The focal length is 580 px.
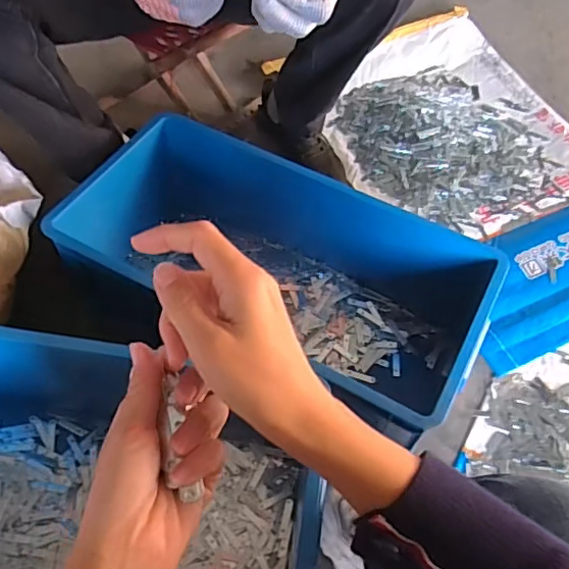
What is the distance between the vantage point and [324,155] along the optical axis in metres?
1.141

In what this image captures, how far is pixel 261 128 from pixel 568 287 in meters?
0.665

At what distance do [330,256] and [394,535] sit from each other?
747 mm

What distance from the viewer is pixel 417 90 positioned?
1335 mm

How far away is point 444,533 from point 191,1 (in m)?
0.522

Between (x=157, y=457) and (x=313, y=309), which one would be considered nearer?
(x=157, y=457)

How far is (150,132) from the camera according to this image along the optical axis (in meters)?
0.933

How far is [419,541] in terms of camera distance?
27.7cm

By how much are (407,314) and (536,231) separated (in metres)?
0.336

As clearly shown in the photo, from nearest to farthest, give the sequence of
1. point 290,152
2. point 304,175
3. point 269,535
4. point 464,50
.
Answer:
point 269,535
point 304,175
point 290,152
point 464,50

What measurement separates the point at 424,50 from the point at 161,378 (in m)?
1.321

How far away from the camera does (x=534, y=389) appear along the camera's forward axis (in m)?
0.916

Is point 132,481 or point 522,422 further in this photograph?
point 522,422

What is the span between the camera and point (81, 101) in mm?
906

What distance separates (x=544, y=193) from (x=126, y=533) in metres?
1.116

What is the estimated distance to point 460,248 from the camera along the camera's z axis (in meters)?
0.865

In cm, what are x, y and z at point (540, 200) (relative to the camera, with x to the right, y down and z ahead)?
(51.2, -16.8, 116.3)

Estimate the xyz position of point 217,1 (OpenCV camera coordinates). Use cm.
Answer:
(-6.8, -29.0, 59.7)

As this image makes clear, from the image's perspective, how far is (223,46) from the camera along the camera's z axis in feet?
4.467

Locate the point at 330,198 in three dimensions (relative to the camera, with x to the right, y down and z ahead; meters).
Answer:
(0.077, -0.142, 0.963)

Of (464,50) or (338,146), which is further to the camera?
(464,50)

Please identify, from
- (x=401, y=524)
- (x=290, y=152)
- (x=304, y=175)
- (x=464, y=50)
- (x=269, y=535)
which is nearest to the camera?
(x=401, y=524)

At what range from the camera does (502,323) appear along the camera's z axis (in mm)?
976
